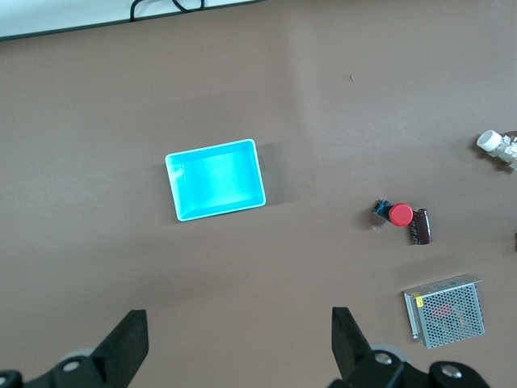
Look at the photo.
Question: For alignment with the red button, what lateral step should the arm take?
Answer: Right by 23.4cm

Question: how far do I still have to push forward to be even with the red button
Answer: About 33.9cm

